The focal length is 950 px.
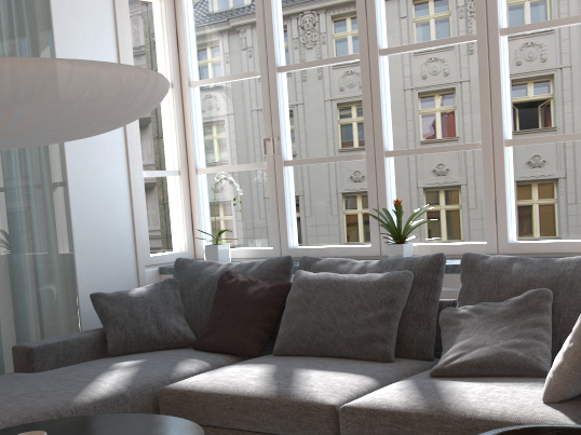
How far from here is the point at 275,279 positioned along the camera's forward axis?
483cm

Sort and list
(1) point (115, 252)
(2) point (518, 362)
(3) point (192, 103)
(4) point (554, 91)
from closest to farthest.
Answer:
(2) point (518, 362) < (1) point (115, 252) < (3) point (192, 103) < (4) point (554, 91)

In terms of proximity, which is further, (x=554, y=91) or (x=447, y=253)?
(x=554, y=91)

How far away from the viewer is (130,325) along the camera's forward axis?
4862mm

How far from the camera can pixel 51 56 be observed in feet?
17.1

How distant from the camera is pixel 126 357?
4.73 m

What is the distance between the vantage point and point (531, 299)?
382 cm

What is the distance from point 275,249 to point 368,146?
88cm

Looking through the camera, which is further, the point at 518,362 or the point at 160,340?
the point at 160,340

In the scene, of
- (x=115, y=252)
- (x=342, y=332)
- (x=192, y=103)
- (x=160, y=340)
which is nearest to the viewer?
(x=342, y=332)

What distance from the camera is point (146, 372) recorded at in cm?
429

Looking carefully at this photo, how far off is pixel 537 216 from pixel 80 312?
189 feet

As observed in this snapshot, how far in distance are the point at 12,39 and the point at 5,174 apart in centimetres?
70

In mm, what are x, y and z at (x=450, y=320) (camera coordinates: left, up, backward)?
(-674, -432, -3982)

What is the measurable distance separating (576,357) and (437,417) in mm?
511

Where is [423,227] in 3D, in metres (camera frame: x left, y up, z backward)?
(-9.04, -0.69, -64.74)

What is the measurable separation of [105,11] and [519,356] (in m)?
3.21

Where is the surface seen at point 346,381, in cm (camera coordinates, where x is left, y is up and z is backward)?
(-22, -66, -381)

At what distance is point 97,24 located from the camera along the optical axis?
5.48 metres

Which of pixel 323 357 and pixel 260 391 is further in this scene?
pixel 323 357

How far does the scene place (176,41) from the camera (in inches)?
235

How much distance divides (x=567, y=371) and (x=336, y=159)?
241 centimetres

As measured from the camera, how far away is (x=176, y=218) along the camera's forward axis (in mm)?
42887
